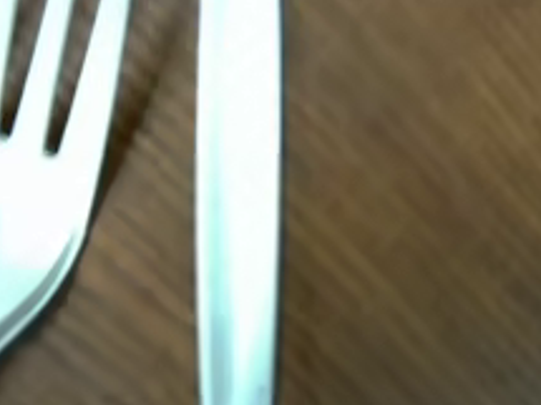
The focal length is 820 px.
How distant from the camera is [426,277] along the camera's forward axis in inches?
4.88

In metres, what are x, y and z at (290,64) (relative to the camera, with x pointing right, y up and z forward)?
(0.003, 0.019, 0.119)

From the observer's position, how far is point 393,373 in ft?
0.407

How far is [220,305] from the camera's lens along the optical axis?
0.387 ft

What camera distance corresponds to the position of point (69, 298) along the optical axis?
11.8cm

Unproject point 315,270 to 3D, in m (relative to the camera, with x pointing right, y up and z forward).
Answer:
(0.007, -0.010, 0.122)

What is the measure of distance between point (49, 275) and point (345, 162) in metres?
0.045

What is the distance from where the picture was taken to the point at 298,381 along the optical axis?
0.123 m

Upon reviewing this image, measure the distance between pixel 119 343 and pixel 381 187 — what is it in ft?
0.147

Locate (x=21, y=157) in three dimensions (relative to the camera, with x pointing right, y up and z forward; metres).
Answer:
(-0.033, 0.006, 0.114)

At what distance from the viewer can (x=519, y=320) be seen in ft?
0.413

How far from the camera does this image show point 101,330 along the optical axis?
4.68 inches

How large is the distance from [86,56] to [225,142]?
2.2 centimetres

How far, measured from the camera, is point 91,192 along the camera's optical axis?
11.5cm

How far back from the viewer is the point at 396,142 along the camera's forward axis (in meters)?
0.122

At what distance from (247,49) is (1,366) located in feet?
0.187
